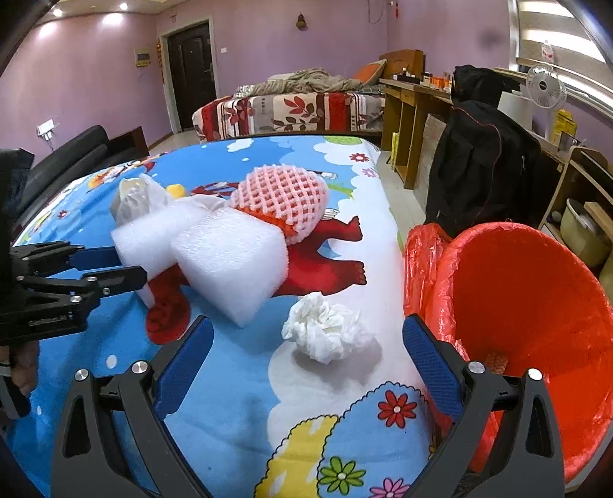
Estimate, in the real 3D scene, the distance from the point at (x=364, y=405) to the crumpled white tissue seen at (x=326, y=330).
Estimated: 2.1 inches.

Please report the distance between the lens and the crumpled white tissue seen at (x=326, y=330).
The crumpled white tissue seen at (x=326, y=330) sits about 5.2 inches away.

Let me know how far beyond the point at (x=291, y=169) the point at (x=293, y=125) sits along the viewing direction.
Around 71.0 inches deeper.

From the camera, how far is the point at (x=268, y=299)?
Its depth is about 7.1 inches.

